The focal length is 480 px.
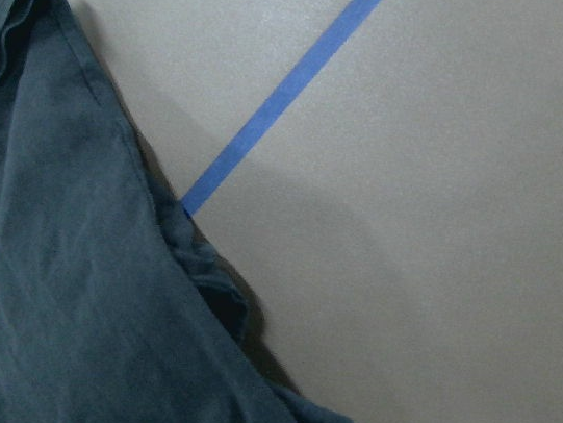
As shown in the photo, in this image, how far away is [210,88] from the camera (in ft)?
0.725

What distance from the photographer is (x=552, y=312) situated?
0.162 meters

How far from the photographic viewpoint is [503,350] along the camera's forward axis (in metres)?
0.166

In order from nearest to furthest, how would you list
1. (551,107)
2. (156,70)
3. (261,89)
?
1. (551,107)
2. (261,89)
3. (156,70)

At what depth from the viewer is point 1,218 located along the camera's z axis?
0.229m

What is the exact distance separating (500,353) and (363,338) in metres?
0.048

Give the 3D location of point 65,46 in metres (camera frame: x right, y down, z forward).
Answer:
(-0.104, -0.079, 0.234)

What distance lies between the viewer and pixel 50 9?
0.780ft

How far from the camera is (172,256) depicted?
6.98 inches

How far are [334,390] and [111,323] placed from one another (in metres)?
0.089

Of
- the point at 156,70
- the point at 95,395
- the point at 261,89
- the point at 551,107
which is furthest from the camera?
the point at 156,70

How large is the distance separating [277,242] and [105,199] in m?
0.075

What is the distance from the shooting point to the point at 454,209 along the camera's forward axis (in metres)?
0.177

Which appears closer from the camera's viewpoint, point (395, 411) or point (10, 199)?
point (395, 411)

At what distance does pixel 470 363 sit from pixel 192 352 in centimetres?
10.0

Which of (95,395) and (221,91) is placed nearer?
(95,395)

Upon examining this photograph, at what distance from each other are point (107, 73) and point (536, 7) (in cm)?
19.4

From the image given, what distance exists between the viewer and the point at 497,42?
0.178 metres

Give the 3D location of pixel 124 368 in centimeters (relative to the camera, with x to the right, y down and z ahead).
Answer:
(-6.0, 5.9, 18.2)

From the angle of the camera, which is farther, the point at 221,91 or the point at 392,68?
the point at 221,91

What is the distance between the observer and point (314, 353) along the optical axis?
189 millimetres

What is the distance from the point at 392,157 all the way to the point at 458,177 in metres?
0.026

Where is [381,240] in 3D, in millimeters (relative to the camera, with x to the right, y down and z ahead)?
(39, 11, 185)
